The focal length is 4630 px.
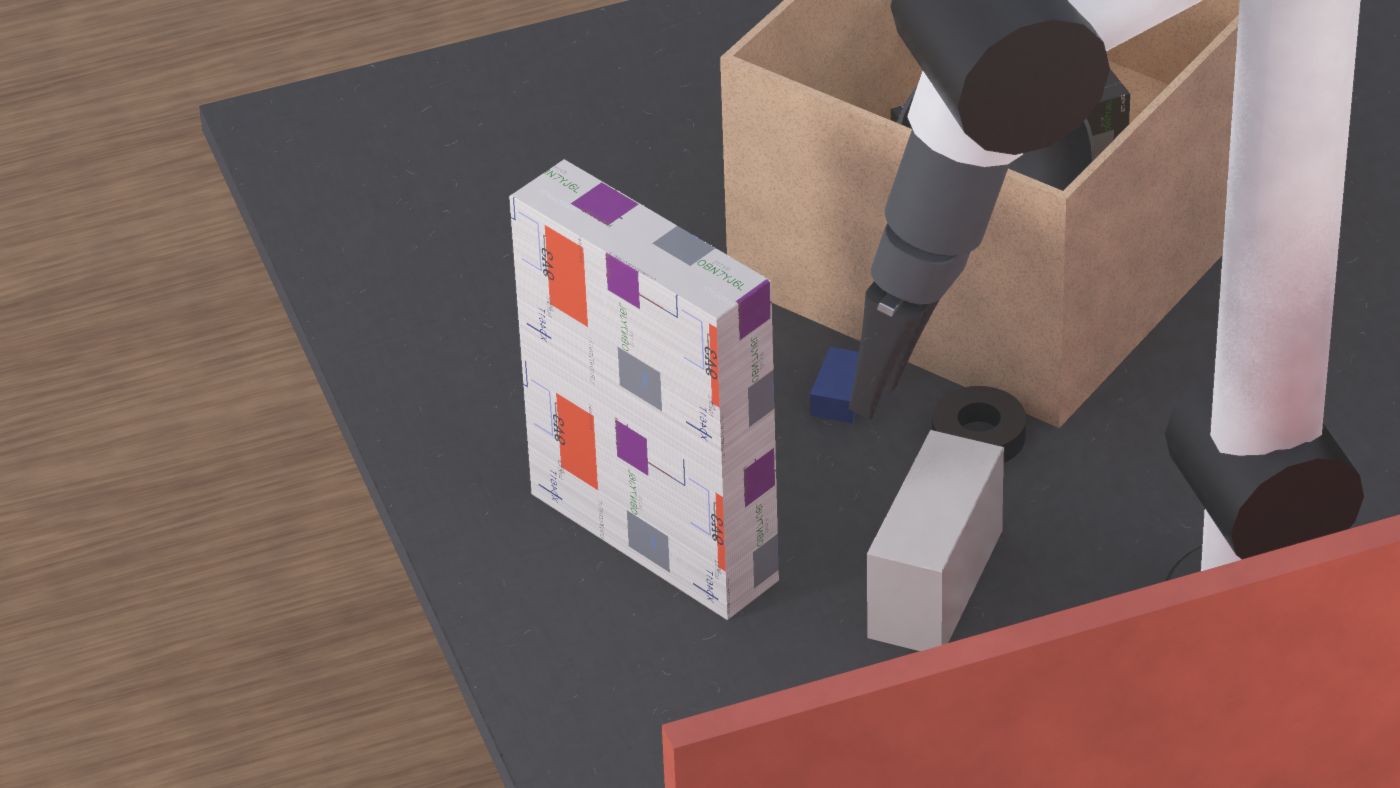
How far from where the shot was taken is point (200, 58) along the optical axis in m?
5.045

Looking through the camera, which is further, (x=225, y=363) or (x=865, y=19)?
(x=225, y=363)

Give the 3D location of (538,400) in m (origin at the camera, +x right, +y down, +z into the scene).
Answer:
(-0.116, 0.005, 3.317)

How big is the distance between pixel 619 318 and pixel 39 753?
1.281 meters

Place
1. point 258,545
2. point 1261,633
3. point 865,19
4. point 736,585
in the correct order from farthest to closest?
point 258,545
point 865,19
point 736,585
point 1261,633

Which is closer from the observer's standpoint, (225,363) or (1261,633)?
(1261,633)

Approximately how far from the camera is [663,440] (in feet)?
10.580

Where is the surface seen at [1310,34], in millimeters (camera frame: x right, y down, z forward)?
(378, -223, 2865)

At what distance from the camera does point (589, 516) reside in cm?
335.0

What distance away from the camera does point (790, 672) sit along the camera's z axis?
10.660 ft

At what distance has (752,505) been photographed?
3.243m

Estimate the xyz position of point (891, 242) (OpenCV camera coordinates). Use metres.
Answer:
(0.119, -0.094, 2.871)

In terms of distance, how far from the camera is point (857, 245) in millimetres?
3446

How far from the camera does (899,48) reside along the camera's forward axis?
3.642 m

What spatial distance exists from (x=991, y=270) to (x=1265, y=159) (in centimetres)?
46.3

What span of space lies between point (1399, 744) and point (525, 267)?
742mm

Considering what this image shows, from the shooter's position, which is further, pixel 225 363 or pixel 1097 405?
pixel 225 363

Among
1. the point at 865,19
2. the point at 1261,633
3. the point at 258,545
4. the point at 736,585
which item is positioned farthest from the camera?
the point at 258,545

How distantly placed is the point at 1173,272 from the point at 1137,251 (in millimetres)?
83

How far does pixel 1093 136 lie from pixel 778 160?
0.938 feet

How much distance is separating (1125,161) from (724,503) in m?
0.402

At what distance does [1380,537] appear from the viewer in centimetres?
272.5

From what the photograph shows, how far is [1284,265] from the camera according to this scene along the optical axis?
2.990 metres
